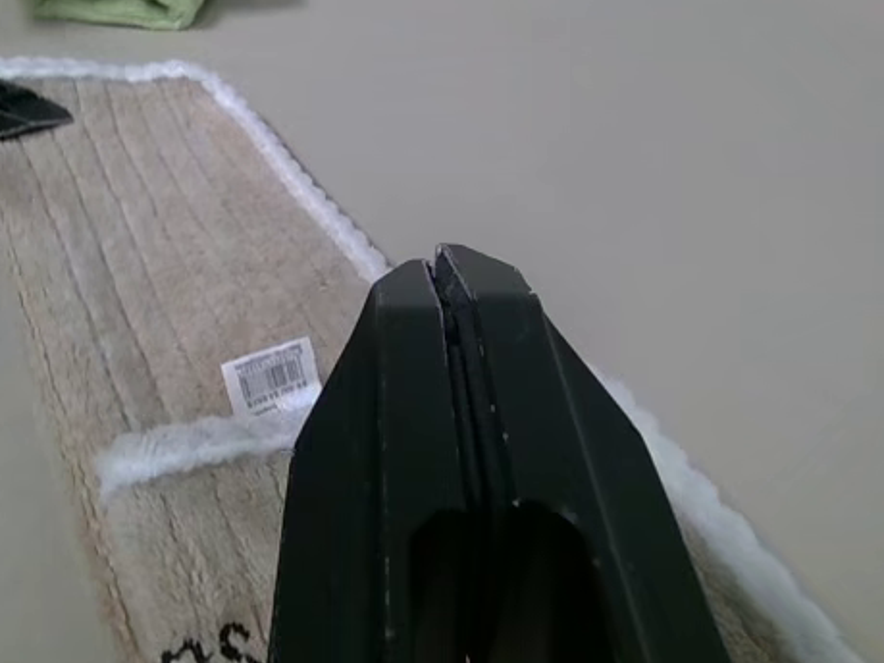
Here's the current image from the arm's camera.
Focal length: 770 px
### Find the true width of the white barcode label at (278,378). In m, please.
0.025 m

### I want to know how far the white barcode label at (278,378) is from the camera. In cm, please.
20.5 cm

